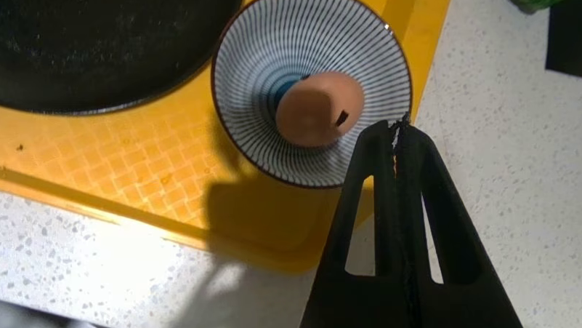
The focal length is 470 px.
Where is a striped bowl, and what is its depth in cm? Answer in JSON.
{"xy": [307, 30], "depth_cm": 29.3}
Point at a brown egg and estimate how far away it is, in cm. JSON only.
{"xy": [320, 107], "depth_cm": 28.1}
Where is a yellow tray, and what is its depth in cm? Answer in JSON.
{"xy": [139, 166], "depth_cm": 28.9}
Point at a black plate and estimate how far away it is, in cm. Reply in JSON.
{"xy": [62, 16], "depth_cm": 27.3}
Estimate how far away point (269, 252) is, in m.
0.30
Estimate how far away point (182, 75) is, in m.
0.29
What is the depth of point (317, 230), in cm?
32.0
